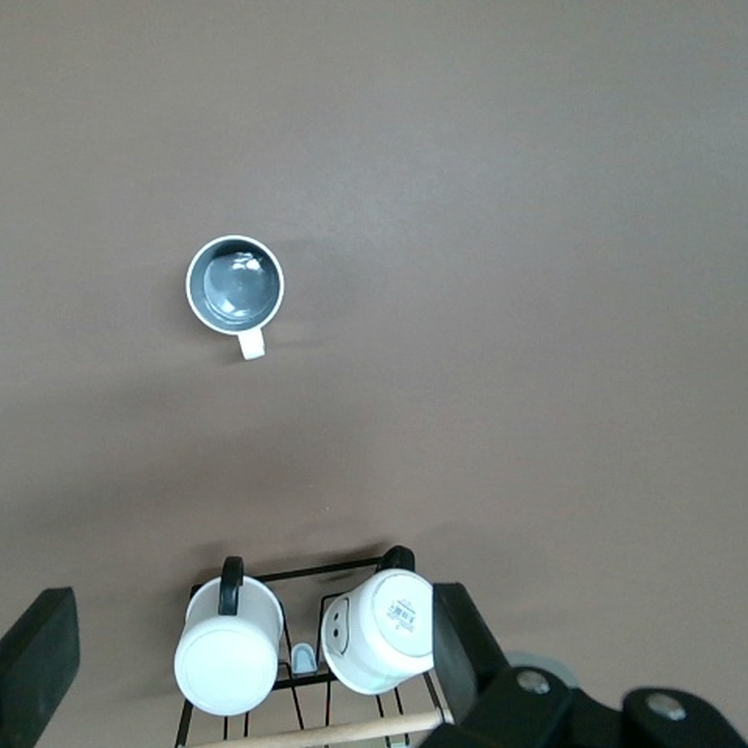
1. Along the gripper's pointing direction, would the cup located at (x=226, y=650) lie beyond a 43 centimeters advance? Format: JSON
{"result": false}
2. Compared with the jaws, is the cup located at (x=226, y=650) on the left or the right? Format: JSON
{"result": "left"}
